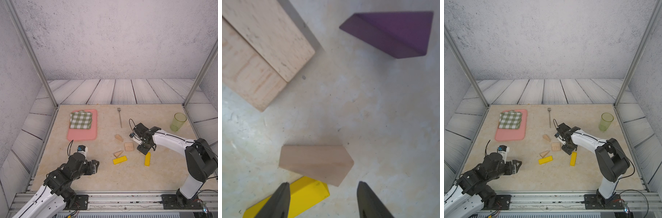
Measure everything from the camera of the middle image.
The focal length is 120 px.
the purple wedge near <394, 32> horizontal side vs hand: right
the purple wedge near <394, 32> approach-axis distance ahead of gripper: 33 mm
